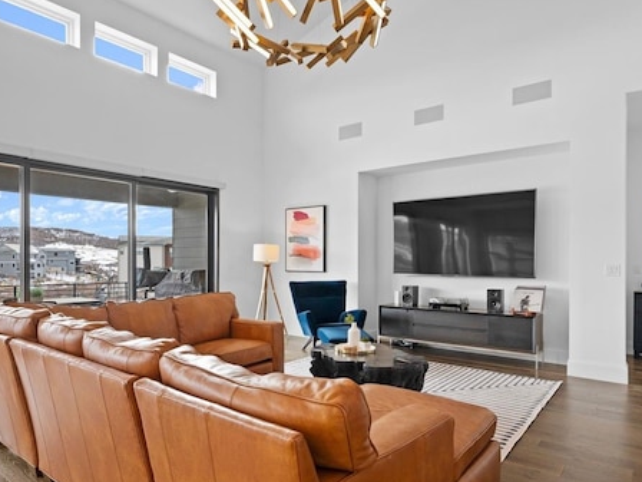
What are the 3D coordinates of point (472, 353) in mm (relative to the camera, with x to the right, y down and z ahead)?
(1897, 1436, 5827)

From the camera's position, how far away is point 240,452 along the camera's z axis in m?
1.15

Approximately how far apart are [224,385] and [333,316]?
185 inches

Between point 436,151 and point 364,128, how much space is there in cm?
113

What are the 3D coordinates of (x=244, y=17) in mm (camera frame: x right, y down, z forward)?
(-533, -1514, 3149)

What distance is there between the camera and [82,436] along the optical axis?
1.83 m

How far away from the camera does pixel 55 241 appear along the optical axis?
5.01 m

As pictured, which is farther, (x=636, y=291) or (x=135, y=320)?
(x=636, y=291)

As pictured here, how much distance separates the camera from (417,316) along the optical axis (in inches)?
227

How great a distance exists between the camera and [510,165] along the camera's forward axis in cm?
577

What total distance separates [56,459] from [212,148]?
5.30 m

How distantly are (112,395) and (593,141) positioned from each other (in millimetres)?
5057

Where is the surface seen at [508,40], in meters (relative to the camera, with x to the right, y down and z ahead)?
(2.10, -2.25, 5.44)

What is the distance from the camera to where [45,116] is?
16.0ft

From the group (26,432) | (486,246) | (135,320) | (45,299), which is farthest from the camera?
(486,246)

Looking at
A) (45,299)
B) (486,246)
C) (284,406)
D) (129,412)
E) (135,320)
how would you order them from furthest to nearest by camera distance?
(486,246) > (45,299) > (135,320) > (129,412) > (284,406)

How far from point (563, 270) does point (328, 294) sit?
279 centimetres

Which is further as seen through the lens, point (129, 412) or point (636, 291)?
point (636, 291)

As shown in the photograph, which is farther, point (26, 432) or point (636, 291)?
point (636, 291)

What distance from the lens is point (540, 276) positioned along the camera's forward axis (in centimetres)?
554

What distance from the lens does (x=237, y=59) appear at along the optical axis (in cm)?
724

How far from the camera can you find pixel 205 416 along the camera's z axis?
48.4 inches

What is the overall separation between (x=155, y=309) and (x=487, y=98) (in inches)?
172
